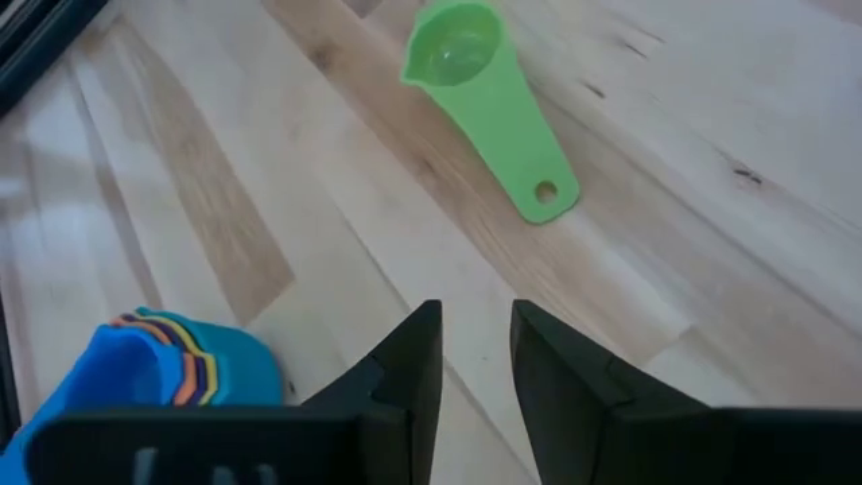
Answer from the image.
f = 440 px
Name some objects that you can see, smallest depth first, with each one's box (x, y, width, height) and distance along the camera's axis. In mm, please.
- green measuring scoop: [401, 0, 178, 224]; 236 mm
- black plastic object: [0, 0, 108, 117]; 428 mm

